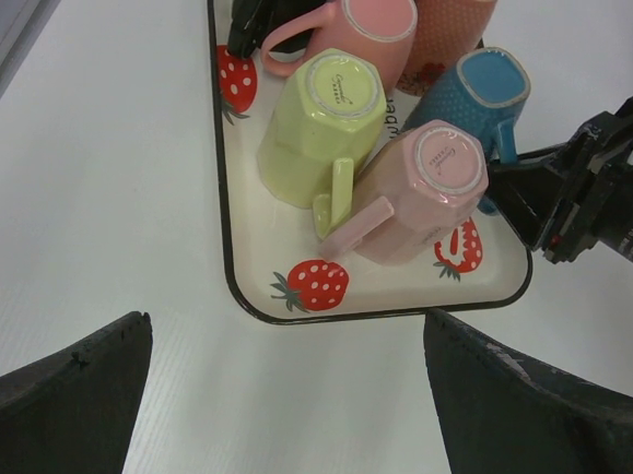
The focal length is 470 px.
Give me the width of the yellow-green mug seen at column 324, row 128, please. Use inches. Just the number. Answer: 2.8
What is the true length of the yellow-green mug seen at column 324, row 128, not its size in pixels (inches)? Just the number. Answer: 4.8
The yellow-green mug seen at column 324, row 128 from the orange-brown mug seen at column 453, row 21, distance (inches)? Just the number. Answer: 6.5
